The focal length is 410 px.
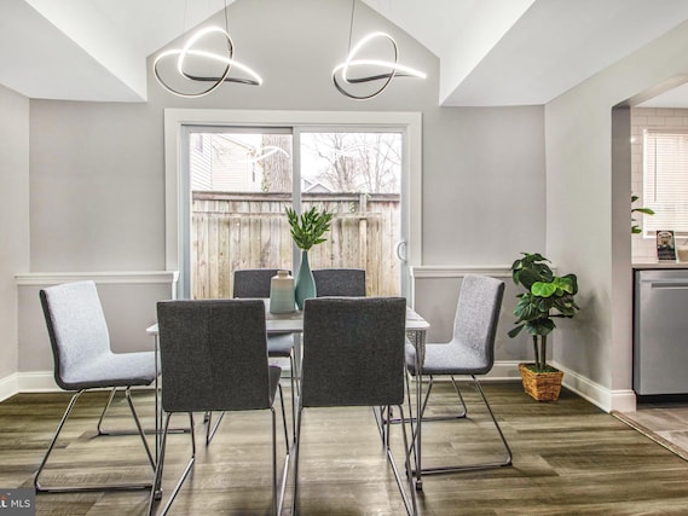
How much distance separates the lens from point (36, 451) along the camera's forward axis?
2107 millimetres

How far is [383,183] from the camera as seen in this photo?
10.7ft

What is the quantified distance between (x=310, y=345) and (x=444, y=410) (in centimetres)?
145

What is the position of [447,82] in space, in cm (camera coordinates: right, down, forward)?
(77, -130, 303)

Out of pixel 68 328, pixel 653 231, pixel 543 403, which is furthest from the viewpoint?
pixel 653 231

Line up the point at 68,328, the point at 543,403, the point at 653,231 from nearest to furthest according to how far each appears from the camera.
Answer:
the point at 68,328
the point at 543,403
the point at 653,231

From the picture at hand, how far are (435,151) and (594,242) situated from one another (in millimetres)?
1284

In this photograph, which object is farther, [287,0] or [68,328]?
[287,0]

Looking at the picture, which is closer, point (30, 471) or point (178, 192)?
point (30, 471)

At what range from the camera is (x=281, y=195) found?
127 inches

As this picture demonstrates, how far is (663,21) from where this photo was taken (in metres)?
2.05

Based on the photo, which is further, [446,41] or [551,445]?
[446,41]

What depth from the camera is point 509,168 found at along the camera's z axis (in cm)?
325

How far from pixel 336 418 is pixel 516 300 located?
1.73 meters

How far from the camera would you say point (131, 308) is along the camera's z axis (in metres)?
3.04

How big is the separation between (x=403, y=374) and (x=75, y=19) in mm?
2475

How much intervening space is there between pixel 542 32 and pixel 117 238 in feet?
10.0

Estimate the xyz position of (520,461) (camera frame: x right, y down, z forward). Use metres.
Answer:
(0.87, 1.00, 2.02)

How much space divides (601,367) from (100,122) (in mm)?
3919

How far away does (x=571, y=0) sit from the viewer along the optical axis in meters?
1.87

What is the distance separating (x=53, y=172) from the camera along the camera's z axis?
3.00 metres

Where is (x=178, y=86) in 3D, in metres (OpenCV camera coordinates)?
(-1.26, -1.31, 3.09)

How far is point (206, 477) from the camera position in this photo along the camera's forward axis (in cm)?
188
